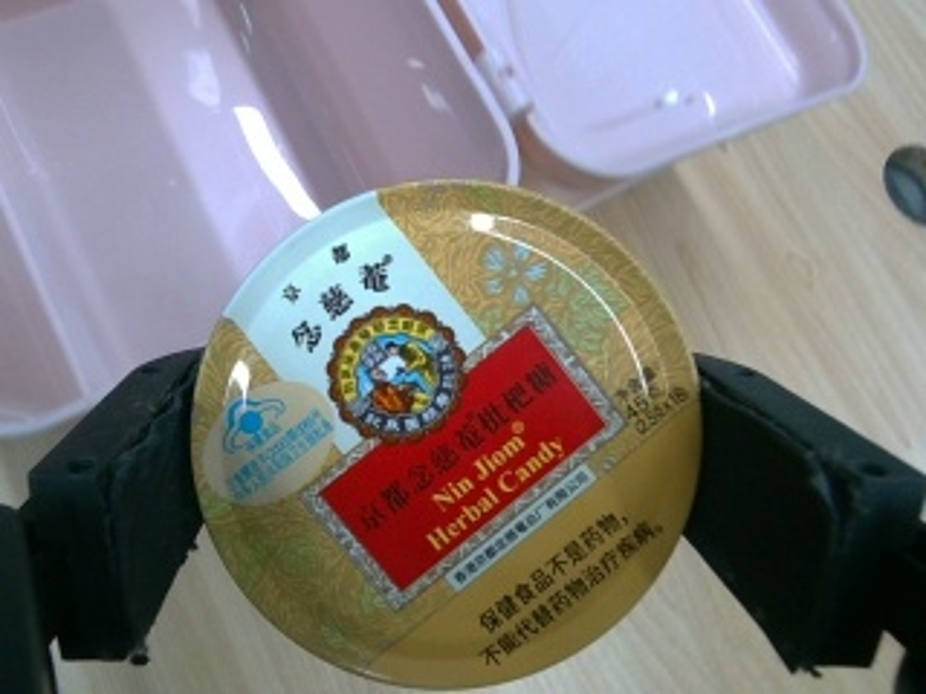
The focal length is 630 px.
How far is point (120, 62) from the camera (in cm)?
29.1
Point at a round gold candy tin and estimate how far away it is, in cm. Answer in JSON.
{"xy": [447, 414], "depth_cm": 7.8}
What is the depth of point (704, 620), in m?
0.277
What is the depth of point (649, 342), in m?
0.080
